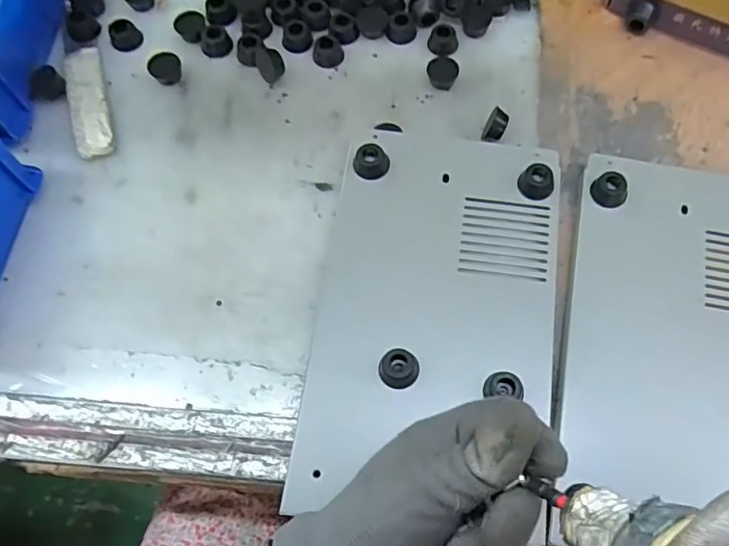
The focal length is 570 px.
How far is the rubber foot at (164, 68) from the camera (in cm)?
44.2
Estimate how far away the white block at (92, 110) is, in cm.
43.2
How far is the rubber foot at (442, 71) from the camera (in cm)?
44.4
